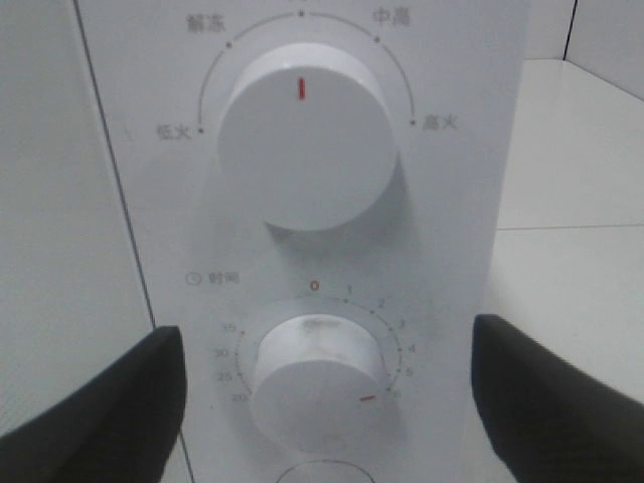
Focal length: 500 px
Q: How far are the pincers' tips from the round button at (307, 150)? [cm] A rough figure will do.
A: 6 cm
